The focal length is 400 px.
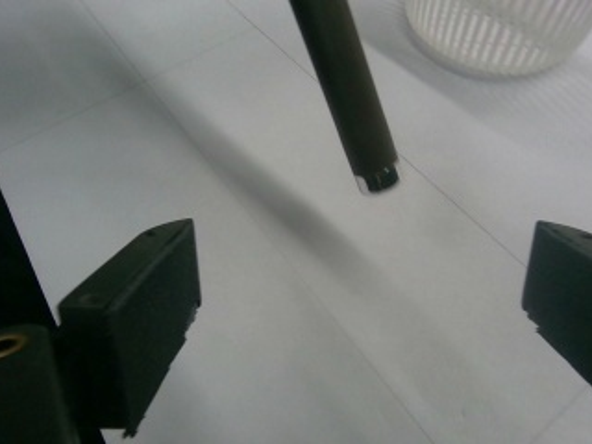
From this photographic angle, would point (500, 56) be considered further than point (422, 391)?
Yes

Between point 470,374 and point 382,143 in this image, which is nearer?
point 382,143

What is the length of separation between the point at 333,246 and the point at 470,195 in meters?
0.083

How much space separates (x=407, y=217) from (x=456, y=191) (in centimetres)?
3.3

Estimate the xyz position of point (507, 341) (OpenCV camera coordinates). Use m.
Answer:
(0.098, 0.055, 0.178)

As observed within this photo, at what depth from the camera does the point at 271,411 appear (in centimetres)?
17.5

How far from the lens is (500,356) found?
0.575 feet

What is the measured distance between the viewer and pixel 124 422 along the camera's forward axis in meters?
0.071

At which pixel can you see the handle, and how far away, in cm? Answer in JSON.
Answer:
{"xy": [346, 87], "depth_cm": 13.2}

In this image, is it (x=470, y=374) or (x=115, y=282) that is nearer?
(x=115, y=282)

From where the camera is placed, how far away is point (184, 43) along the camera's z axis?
11.98 inches

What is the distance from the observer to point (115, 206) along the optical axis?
0.237 metres

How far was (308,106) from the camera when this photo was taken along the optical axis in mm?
262

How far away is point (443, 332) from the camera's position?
0.184 meters

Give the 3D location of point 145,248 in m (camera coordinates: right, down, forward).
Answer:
(-0.031, 0.006, 0.086)

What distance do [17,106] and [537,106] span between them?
34.4 cm

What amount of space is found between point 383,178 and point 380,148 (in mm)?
11

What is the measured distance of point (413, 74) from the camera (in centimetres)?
26.9
